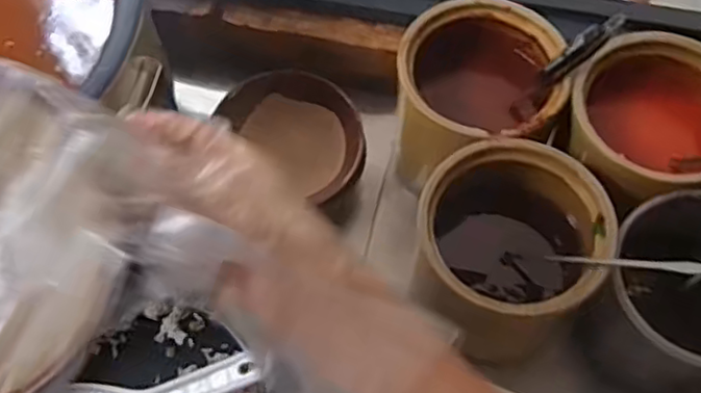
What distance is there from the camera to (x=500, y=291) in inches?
24.23

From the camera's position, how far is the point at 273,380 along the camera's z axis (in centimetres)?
33.0

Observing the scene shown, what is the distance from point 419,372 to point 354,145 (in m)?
0.46

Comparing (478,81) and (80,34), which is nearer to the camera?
(80,34)

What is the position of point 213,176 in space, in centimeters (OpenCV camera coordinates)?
(-6.7, -1.0, 33.5)

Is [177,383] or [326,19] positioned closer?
[177,383]

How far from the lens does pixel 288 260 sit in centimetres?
32.2

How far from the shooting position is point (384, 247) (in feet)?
2.49

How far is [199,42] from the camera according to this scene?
2.747 feet

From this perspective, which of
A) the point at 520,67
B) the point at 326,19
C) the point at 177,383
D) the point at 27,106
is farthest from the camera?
the point at 326,19

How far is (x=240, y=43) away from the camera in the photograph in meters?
0.83

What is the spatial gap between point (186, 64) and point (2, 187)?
0.57m

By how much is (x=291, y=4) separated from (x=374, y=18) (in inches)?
4.23

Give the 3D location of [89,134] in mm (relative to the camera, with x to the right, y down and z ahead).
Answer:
(-117, -28, 307)

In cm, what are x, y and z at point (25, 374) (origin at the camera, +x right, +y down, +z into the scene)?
(-14.0, 7.7, 29.5)

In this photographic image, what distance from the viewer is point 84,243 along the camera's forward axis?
0.925 feet

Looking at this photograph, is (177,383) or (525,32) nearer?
(177,383)

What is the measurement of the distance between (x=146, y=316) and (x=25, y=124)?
358 mm

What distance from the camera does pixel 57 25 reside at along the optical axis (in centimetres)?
69.6

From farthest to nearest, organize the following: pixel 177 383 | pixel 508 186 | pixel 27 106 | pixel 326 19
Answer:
pixel 326 19
pixel 508 186
pixel 177 383
pixel 27 106

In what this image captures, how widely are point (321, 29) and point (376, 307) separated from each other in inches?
22.40

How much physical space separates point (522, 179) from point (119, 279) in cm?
46.0

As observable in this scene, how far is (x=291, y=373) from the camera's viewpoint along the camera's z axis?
0.33 meters
